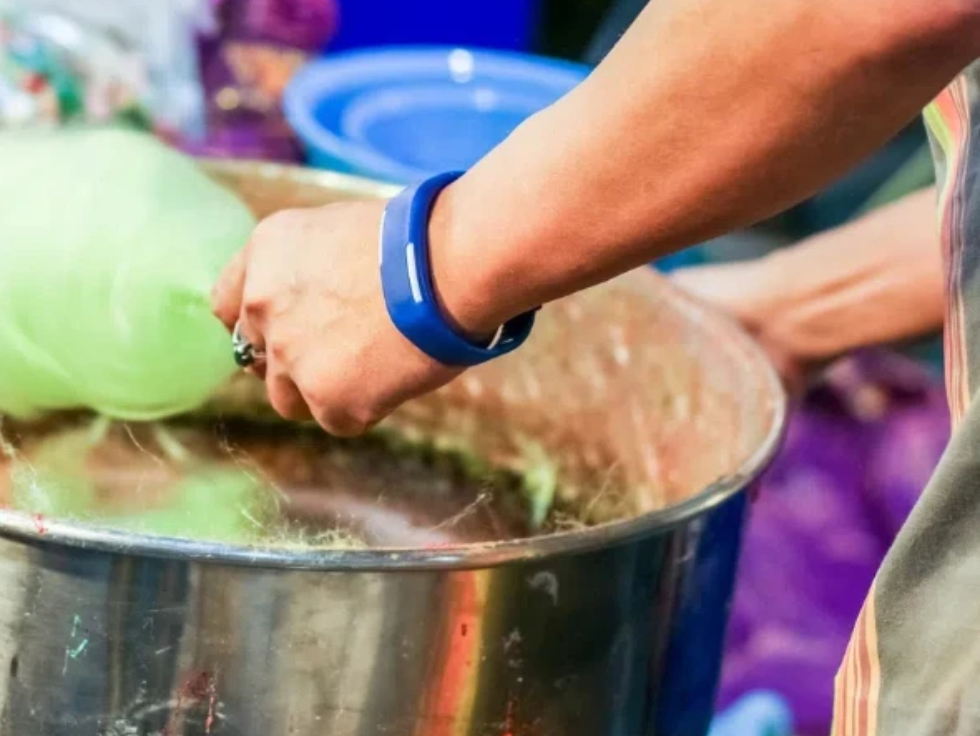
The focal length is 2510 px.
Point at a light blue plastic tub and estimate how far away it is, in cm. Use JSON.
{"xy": [424, 112], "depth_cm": 179.2}
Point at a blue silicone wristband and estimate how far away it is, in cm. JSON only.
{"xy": [422, 284], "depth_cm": 105.0}
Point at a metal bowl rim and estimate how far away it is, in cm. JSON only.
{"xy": [213, 550], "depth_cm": 103.3}
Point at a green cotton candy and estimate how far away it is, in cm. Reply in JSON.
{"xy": [77, 274], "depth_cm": 128.8}
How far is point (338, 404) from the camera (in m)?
1.105
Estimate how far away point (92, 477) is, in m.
1.358
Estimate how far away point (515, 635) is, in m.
1.072
